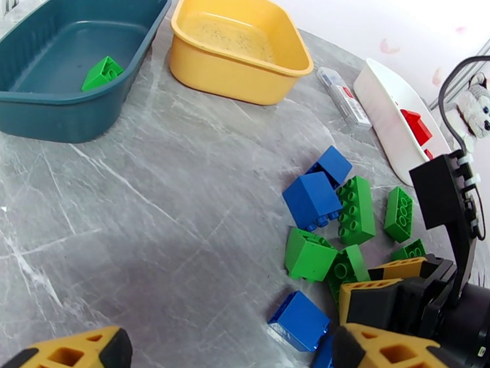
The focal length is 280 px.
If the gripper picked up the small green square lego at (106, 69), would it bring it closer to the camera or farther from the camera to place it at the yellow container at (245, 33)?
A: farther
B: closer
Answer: A
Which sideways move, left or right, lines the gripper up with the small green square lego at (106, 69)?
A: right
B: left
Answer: B
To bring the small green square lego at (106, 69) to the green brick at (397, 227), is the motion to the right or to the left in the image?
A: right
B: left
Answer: A
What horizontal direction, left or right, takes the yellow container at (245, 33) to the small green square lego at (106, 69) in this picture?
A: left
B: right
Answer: A
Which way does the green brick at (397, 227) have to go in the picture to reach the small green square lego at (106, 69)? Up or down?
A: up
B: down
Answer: A
